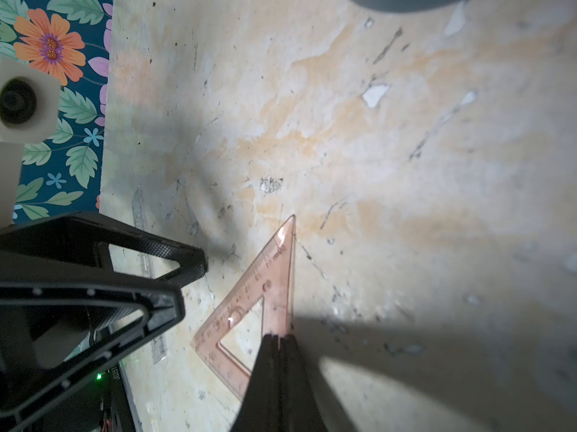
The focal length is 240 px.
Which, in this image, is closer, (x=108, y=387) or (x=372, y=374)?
(x=372, y=374)

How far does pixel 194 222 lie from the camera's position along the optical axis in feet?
0.516

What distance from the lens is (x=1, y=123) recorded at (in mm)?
86

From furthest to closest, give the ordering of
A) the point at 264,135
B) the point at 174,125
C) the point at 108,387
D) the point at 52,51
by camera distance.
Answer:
1. the point at 52,51
2. the point at 108,387
3. the point at 174,125
4. the point at 264,135

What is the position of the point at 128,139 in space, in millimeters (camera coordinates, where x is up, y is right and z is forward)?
(87, -195, 282)

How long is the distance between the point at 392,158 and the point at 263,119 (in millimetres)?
62

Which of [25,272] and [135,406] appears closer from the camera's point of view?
[25,272]

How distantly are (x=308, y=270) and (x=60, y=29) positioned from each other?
1.950ft

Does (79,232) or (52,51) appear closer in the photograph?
(79,232)

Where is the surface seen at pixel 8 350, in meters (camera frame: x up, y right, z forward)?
(-0.043, -0.096, 0.079)

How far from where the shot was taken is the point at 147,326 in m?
0.101

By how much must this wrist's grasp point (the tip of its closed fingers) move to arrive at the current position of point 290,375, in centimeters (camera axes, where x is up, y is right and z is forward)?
(0.4, 0.4, -2.3)

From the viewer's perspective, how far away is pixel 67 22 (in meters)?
0.394

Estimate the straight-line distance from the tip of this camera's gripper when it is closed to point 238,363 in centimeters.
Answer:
3.9

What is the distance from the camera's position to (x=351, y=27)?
0.264ft

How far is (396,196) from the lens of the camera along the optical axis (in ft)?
0.234

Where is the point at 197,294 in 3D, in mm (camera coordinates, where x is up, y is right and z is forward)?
(-47, -59, 154)

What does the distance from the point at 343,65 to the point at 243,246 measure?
0.272 feet

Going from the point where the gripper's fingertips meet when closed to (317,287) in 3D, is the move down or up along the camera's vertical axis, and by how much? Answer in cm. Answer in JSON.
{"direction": "up", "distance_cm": 2.5}

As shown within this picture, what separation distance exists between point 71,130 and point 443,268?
2.007ft

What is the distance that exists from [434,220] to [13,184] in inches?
7.01

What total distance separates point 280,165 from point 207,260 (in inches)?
3.04

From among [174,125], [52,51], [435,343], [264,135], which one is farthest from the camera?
[52,51]

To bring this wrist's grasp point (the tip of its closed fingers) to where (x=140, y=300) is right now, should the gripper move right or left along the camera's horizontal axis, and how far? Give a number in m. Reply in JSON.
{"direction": "left", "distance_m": 0.056}

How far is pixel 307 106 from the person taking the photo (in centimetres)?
9.3

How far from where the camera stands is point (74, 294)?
83 mm

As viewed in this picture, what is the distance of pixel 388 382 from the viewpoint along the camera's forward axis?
7.3 cm
